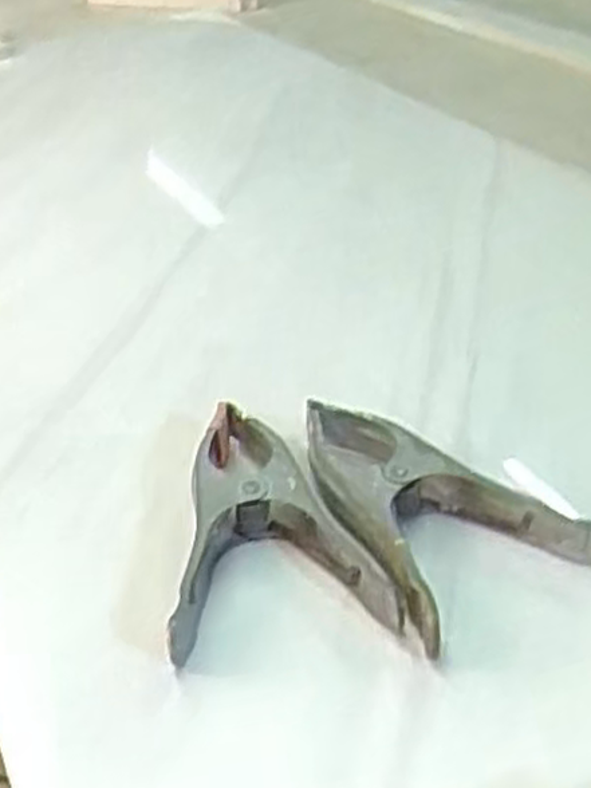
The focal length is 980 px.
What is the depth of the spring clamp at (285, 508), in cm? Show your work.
Edges: (220, 403), (401, 634)
Actual size ≈ 14.8 cm
Size in pixels = √((401 − 220)² + (634 − 403)²) = 293 px
Depth = focal length × actual size ÷ size in pixels = 980 × 14.8 ÷ 293 = 49.5 cm
